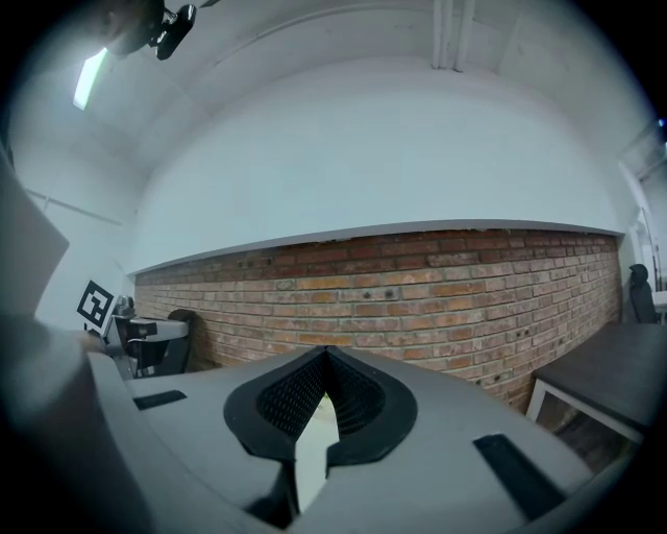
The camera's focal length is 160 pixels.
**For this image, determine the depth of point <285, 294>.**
686 mm

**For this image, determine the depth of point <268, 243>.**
625 mm

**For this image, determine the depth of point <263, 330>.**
687 mm

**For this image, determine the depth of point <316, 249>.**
680 mm

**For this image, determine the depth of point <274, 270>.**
717 mm

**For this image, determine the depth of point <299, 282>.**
678 mm

